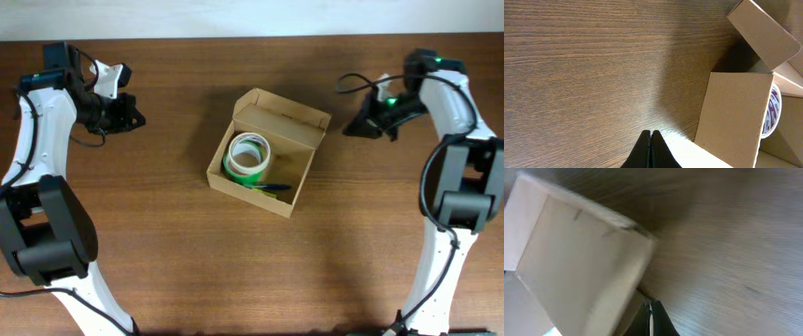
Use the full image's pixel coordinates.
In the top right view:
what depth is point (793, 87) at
I'd say 26.8 centimetres.
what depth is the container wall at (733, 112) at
I'd say 23.1 centimetres.
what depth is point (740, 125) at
I'd say 21.9 centimetres.
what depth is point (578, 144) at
I'd say 18.5 centimetres.
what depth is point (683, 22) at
I'd say 24.2 centimetres.
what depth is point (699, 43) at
I'd say 26.1 centimetres.
